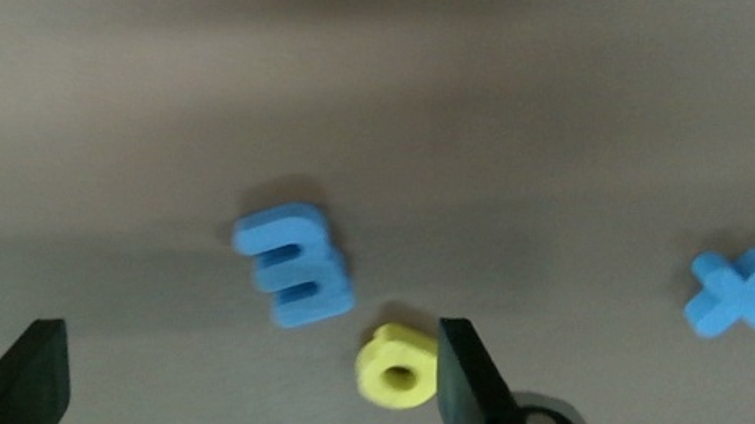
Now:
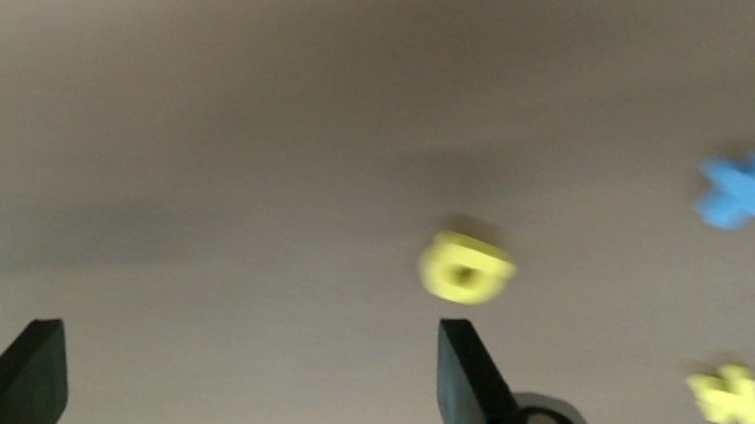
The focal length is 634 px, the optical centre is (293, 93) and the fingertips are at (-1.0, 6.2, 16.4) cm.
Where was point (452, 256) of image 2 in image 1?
[392, 355]
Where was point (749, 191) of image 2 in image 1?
[742, 294]
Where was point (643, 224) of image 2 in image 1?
[620, 328]
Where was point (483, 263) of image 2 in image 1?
[423, 363]
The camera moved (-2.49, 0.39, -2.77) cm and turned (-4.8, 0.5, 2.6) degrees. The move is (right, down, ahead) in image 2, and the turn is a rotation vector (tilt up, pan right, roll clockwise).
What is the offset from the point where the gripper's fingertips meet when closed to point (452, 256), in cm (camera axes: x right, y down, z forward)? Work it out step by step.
In image 1: (392, 355)
Lens distortion: small
Corrected for the turn = (392, 355) rotated by (4.8, -0.5, -2.6) degrees = (394, 290)
Parallax in x = 394 - 452 = -58 px
Pixels from centre = 394 - 293 = 101 px
Depth = (focal length * move right - pixels from centre * move ahead) / parallax = (634 * (-2.49) - 101 * (-2.77)) / (-58) = (-1578.66 - (-279.77)) / (-58) = -1298.89 / (-58) = 22.4 cm
Right of the camera = (x - centre x) * depth / focal length = (452 - 293) * 22.4 / 634 = 5.6 cm
Down from the camera = (y - centre y) * depth / focal length = (256 - 93) * 22.4 / 634 = 5.8 cm
Offset = (right, down, depth) - fingertips = (5.6, 5.8, 22.4) - (-1.0, 6.2, 16.4) = (6.6, -0.4, 6.0) cm
Between the fingers? no
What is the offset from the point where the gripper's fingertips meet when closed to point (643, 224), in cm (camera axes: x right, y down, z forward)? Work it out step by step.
In image 1: (620, 328)
Lens distortion: small
Corrected for the turn = (620, 328) rotated by (4.8, -0.5, -2.6) degrees = (614, 254)
Parallax in y = 254 - 224 = 30 px
Pixels from centre = 254 - 93 = 161 px
Depth = (focal length * move down - pixels from centre * move ahead) / parallax = (634 * 0.39 - 161 * (-2.77)) / 30 = (247.26 - (-445.97)) / 30 = 693.23 / 30 = 23.1 cm
Right of the camera: about 12.9 cm
Down from the camera: about 4.8 cm
Offset = (right, down, depth) - fingertips = (12.9, 4.8, 23.1) - (-1.0, 6.2, 16.4) = (13.9, -1.4, 6.7) cm
Between the fingers? no
